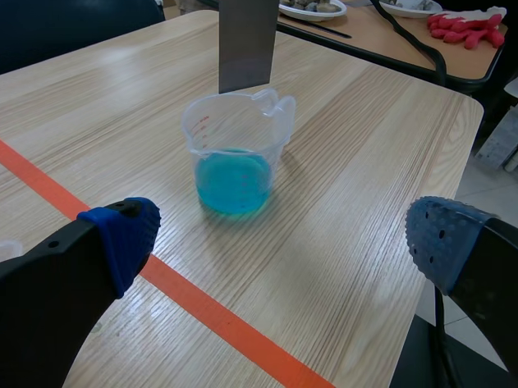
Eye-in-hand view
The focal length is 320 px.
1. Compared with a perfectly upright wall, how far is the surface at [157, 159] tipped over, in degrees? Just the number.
90
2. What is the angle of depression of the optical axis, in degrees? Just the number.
46
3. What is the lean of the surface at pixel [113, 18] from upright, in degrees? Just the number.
31
